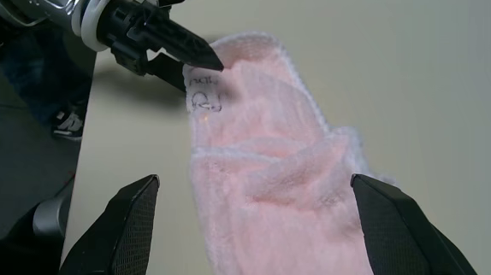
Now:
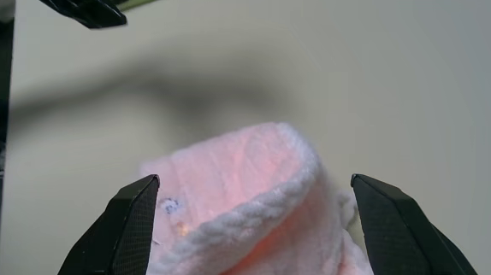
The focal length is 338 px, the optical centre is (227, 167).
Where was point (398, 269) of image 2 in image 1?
on the gripper
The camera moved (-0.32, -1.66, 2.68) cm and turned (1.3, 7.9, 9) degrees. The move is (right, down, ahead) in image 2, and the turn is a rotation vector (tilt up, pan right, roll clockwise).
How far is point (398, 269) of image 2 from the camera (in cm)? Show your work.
Match in image 1: it moves with the camera, so can't triangulate
Depth ≈ 8.9 cm
